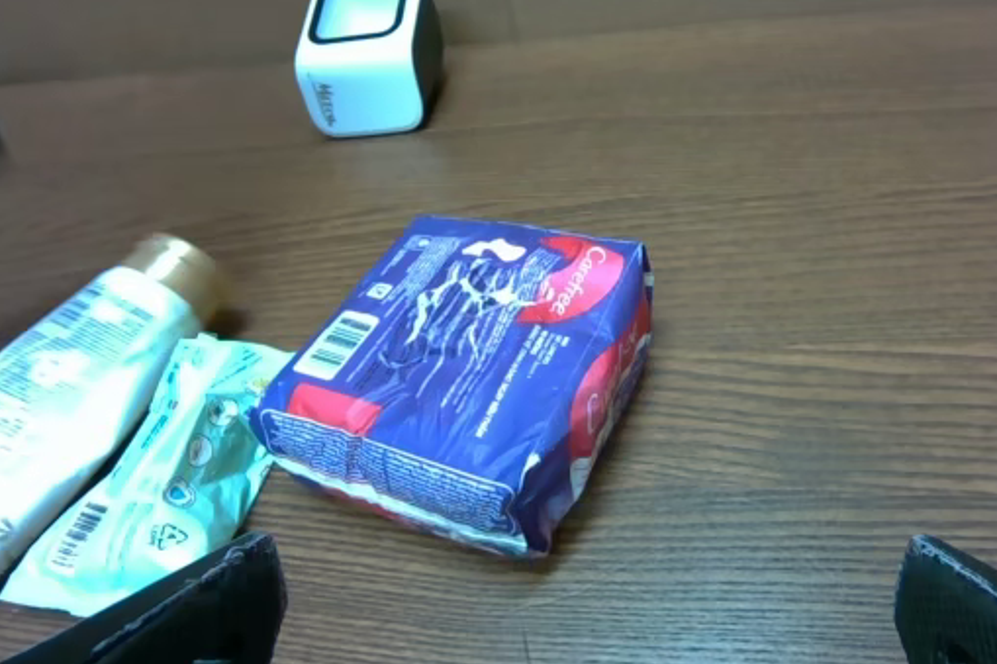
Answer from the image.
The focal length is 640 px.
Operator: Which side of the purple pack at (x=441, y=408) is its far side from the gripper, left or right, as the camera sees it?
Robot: left
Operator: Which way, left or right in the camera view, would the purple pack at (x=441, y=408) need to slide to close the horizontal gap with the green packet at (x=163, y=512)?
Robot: left
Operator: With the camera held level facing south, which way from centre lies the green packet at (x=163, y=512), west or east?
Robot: east
